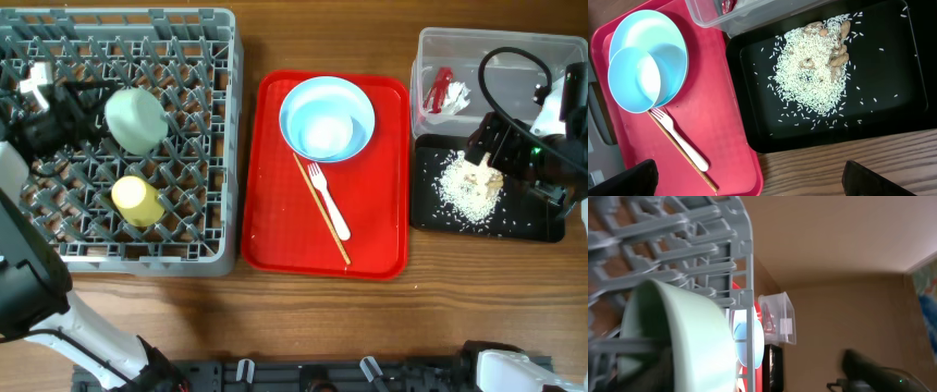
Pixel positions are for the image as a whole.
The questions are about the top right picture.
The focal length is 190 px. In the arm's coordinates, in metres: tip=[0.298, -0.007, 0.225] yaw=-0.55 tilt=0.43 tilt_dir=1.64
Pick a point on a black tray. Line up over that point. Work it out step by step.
Black tray: at (895, 69)
Going straight down, the gripper lands at: (786, 108)
Offset right in the picture ≈ 0.151 m
Offset up in the picture ≈ 0.062 m
Picture right, in the arm's axes = (cos(yaw), sin(yaw)) = (cos(-0.55), sin(-0.55)) = (0.853, -0.523)
Picture up, in the arm's axes = (-sin(yaw), cos(yaw)) = (0.523, 0.853)
Move = offset right * picture right + offset up * picture up = 0.151 * (0.853, -0.523) + 0.062 * (0.523, 0.853) = (0.161, -0.026) m
New position = tip + move = (0.298, -0.007) + (0.161, -0.026) = (0.459, -0.033) m
Distance to move = sqrt(0.161^2 + (-0.026)^2) = 0.163 m
Already lined up (within 0.02 m)? 0.163 >= 0.02, so no
